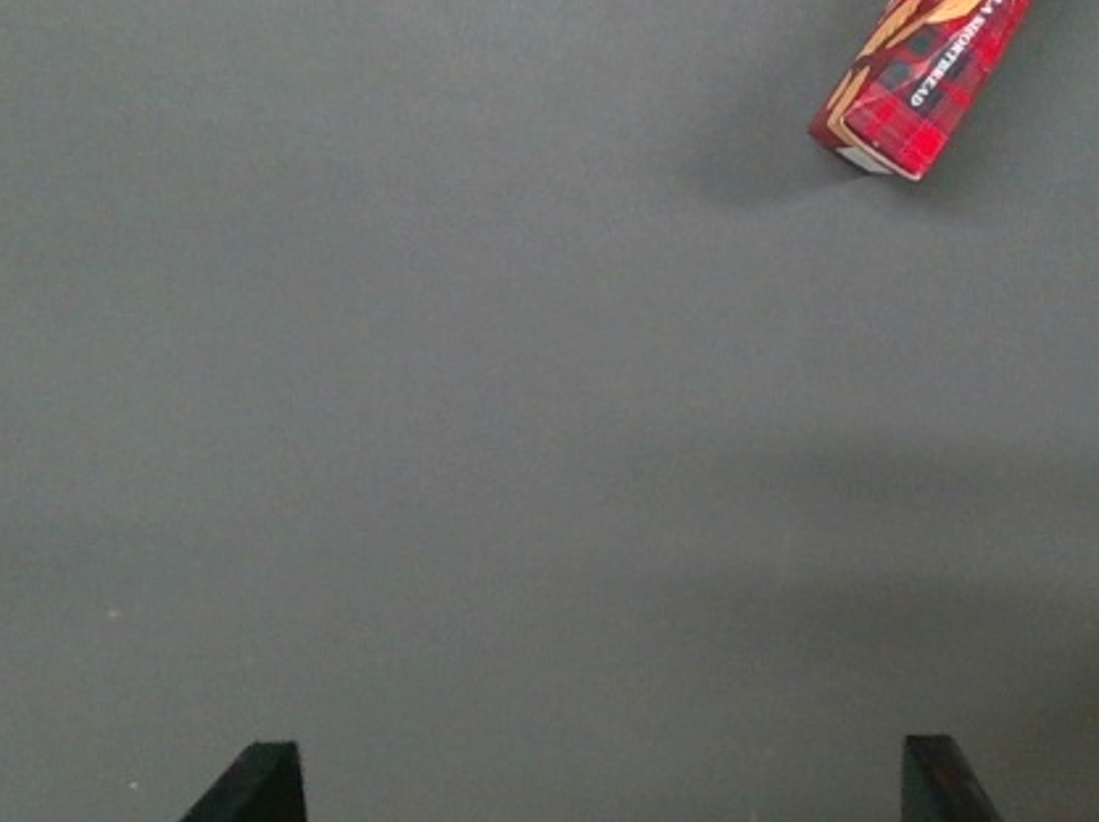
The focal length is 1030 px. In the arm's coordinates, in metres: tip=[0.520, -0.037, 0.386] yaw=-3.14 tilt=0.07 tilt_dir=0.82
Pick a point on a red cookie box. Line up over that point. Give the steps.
Red cookie box: pixel (955, 27)
Spot straight below the gripper: (677, 365)
Offset right in the image ≈ 0.113 m
Offset up in the image ≈ 0.149 m
Image right, in the arm's axes = (cos(yaw), sin(yaw)) = (cos(-3.14), sin(-3.14)) = (-1.000, -0.002)
Image up, in the arm's axes = (-sin(yaw), cos(yaw)) = (0.002, -1.000)
Move = offset right × image right + offset up × image up = 0.113 × (-1.000, -0.002) + 0.149 × (0.002, -1.000) = (-0.113, -0.149) m
Target = tip + move = (0.520, -0.037) + (-0.113, -0.149) = (0.407, -0.186) m
Distance to move = √((-0.113)² + (-0.149)²) = 0.187 m
Lined up before the move (within 0.02 m)? 0.187 ≥ 0.02, so no
